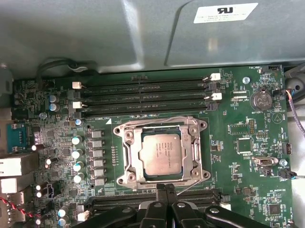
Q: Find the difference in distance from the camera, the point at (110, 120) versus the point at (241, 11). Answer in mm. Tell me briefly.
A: Something like 107 millimetres.
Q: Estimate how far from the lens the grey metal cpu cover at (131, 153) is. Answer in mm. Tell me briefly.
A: Approximately 203 millimetres.
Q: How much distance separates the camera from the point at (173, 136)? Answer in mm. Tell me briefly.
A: It's about 200 millimetres away.
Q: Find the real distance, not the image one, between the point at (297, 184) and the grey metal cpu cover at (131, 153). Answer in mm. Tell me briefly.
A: Around 202 millimetres, point to point.
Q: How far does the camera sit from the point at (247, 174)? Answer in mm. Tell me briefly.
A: Estimated at 209 millimetres.
